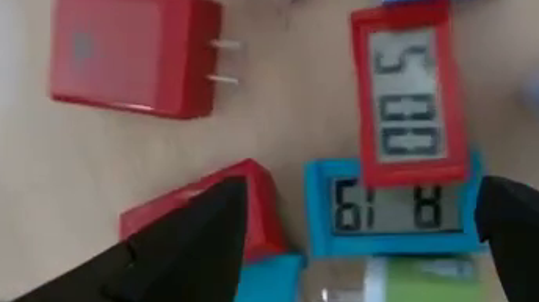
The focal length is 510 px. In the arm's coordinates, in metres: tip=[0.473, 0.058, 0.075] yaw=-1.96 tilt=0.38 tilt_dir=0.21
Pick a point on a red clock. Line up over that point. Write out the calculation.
Red clock: pixel (414, 152)
Spot straight below the gripper: (395, 160)
Gap right in the image ≈ 0.006 m
Gap up in the image ≈ 0.004 m
Image right, in the arm's axes = (cos(yaw), sin(yaw)) = (cos(-1.96), sin(-1.96)) = (-0.379, -0.925)
Image up, in the arm's axes = (-sin(yaw), cos(yaw)) = (0.925, -0.379)
Move = gap right · image right + gap up · image up = 0.006 · (-0.379, -0.925) + 0.004 · (0.925, -0.379) = (0.001, -0.007) m
New position = tip + move = (0.473, 0.058) + (0.001, -0.007) = (0.474, 0.051) m
Length of the move = √(0.001² + (-0.007)²) = 0.007 m
Lined up before moving (within 0.02 m)? 0.007 < 0.02, so yes
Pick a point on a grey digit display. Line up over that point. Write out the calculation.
Grey digit display: pixel (408, 115)
Spot straight below the gripper: (395, 160)
Gap right in the image ≈ 0.004 m
Gap up in the image ≈ 0.016 m
Image right, in the arm's axes = (cos(yaw), sin(yaw)) = (cos(-1.96), sin(-1.96)) = (-0.379, -0.925)
Image up, in the arm's axes = (-sin(yaw), cos(yaw)) = (0.925, -0.379)
Move = gap right · image right + gap up · image up = 0.004 · (-0.379, -0.925) + 0.016 · (0.925, -0.379) = (0.013, -0.010) m
New position = tip + move = (0.473, 0.058) + (0.013, -0.010) = (0.486, 0.048) m
Length of the move = √(0.013² + (-0.010)²) = 0.016 m
Lined up before moving (within 0.02 m)? 0.016 < 0.02, so yes
